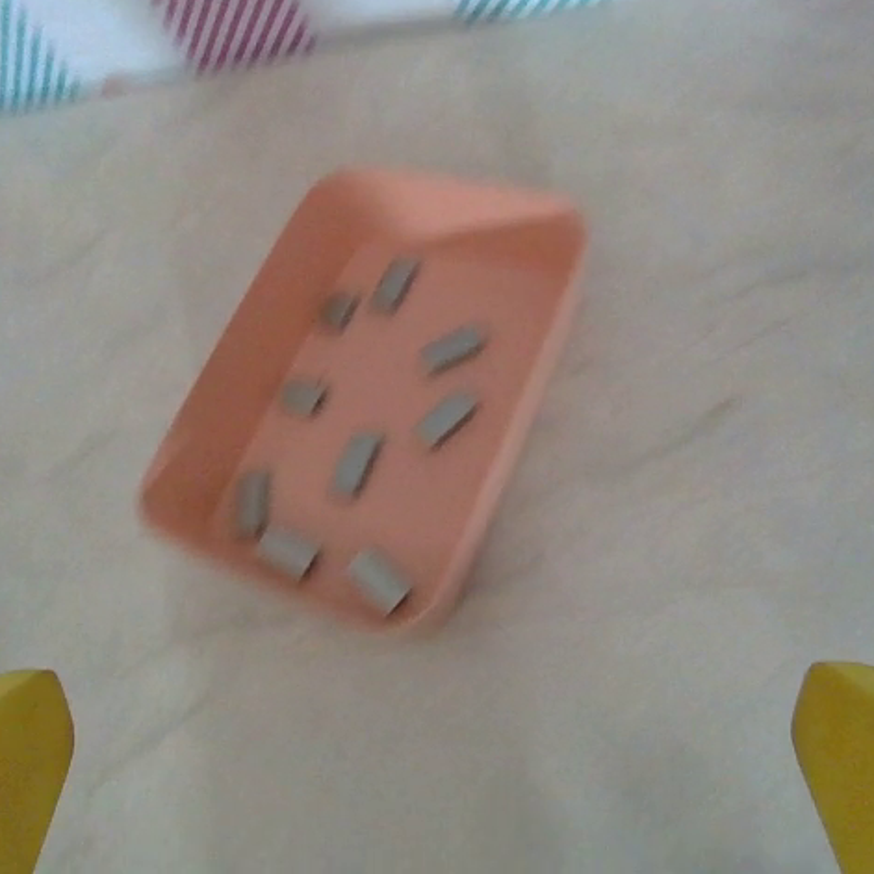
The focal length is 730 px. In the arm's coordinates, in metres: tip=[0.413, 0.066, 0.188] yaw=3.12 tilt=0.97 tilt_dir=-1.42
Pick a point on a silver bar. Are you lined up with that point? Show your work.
Silver bar: pixel (381, 581)
Spot straight below the gripper: (552, 776)
Error right in the picture ≈ -0.058 m
Error up in the picture ≈ 0.069 m
Picture right, in the arm's axes = (cos(yaw), sin(yaw)) = (cos(3.12), sin(3.12)) = (-1.000, 0.022)
Picture up, in the arm's axes = (-sin(yaw), cos(yaw)) = (-0.022, -1.000)
Move = error right × picture right + error up × picture up = -0.058 × (-1.000, 0.022) + 0.069 × (-0.022, -1.000) = (0.056, -0.070) m
Target = tip + move = (0.413, 0.066) + (0.056, -0.070) = (0.469, -0.004) m
Length of the move = √(0.056² + (-0.070)²) = 0.090 m
Lined up (within 0.02 m)? 0.090 ≥ 0.02, so no
